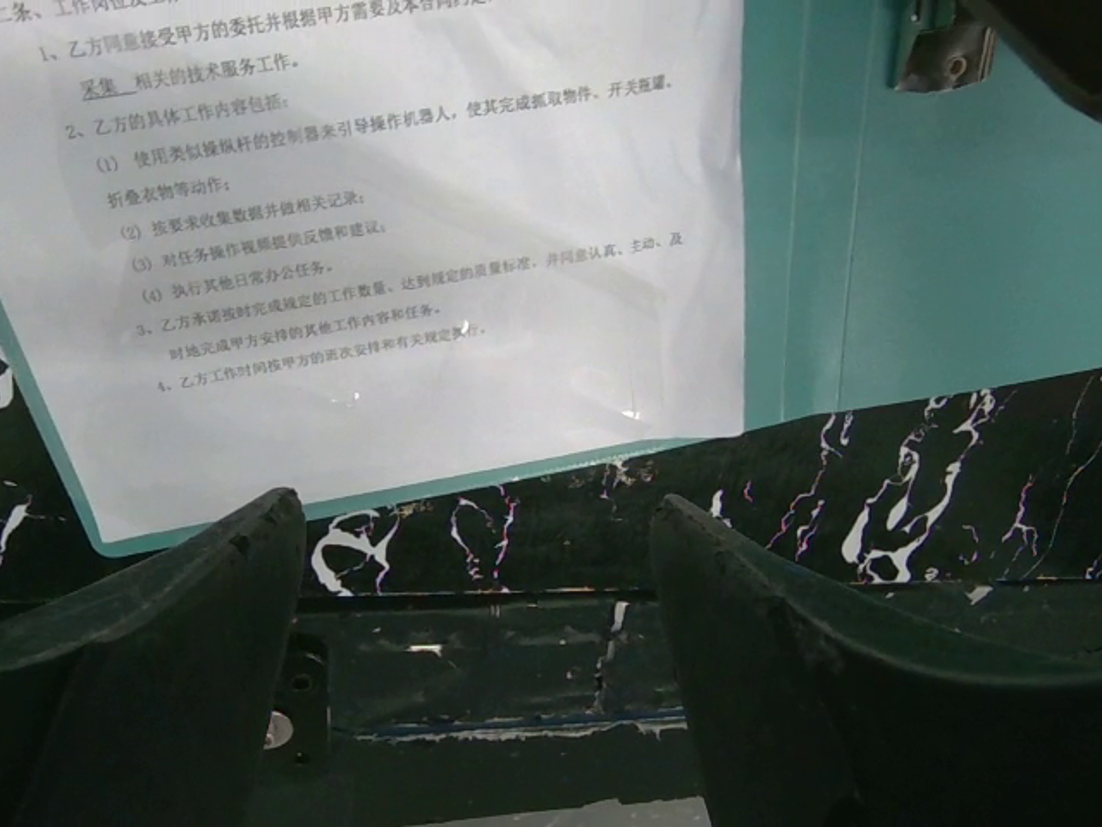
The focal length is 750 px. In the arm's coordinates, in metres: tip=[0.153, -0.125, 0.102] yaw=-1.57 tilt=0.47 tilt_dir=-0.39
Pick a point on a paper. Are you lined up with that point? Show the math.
Paper: pixel (345, 224)
Going straight down, the gripper lands at: (424, 356)
Offset right in the picture ≈ -0.021 m
Offset up in the picture ≈ 0.040 m
Picture right, in the arm's axes = (cos(yaw), sin(yaw)) = (cos(-1.57), sin(-1.57)) = (0.001, -1.000)
Picture up, in the arm's axes = (-sin(yaw), cos(yaw)) = (1.000, 0.001)
Move = offset right · picture right + offset up · picture up = -0.021 · (0.001, -1.000) + 0.040 · (1.000, 0.001) = (0.040, 0.021) m
Goal = tip + move = (0.153, -0.125) + (0.040, 0.021) = (0.193, -0.104) m
Length of the move = √(0.040² + 0.021²) = 0.045 m
Lined up (within 0.02 m)? 0.045 ≥ 0.02, so no
